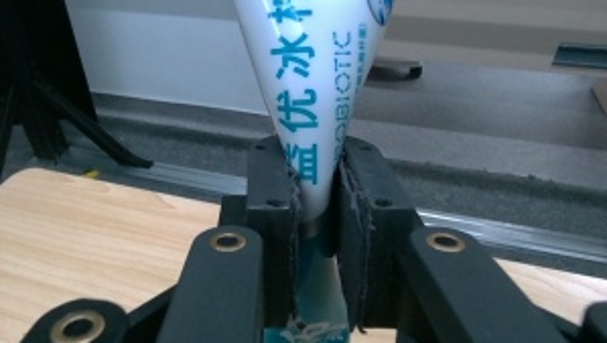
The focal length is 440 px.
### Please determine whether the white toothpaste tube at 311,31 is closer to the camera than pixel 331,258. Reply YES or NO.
YES

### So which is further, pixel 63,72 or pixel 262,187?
pixel 63,72

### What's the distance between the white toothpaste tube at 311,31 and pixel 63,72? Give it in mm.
1570

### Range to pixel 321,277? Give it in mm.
97

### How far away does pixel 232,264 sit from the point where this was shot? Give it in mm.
66

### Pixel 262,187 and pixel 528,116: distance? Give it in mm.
1769

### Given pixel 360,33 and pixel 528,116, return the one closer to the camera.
pixel 360,33

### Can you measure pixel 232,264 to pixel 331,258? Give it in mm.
36

